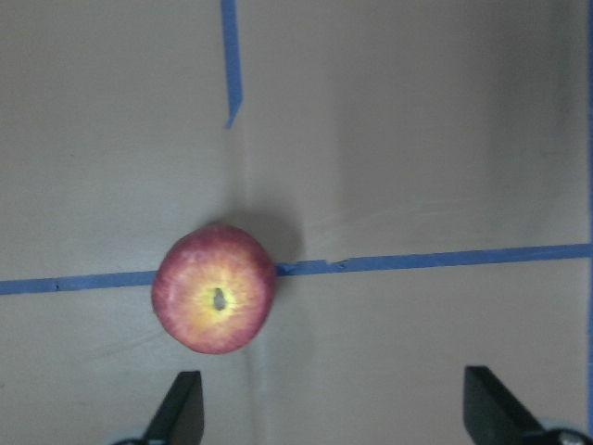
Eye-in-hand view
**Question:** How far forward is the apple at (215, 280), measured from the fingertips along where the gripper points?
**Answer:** 0.085m

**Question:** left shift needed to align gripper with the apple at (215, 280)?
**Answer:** yes

